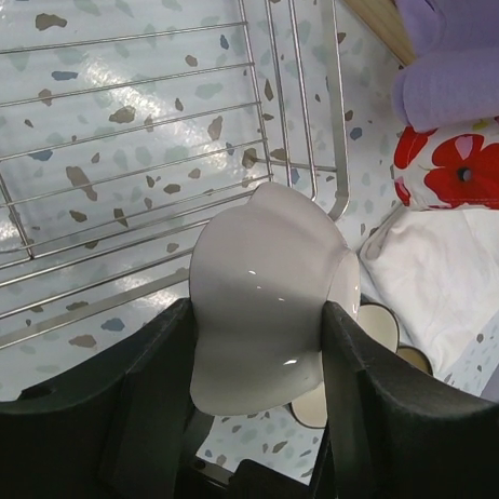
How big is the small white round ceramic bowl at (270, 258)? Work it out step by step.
Real span ≈ 8.5 cm
Opposite edges: (272, 184), (276, 405)
Span in the image = sqrt((276 - 272)^2 + (405 - 184)^2) = 221 px
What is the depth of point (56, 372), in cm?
34.5
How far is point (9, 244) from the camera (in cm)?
30.4
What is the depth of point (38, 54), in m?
0.282
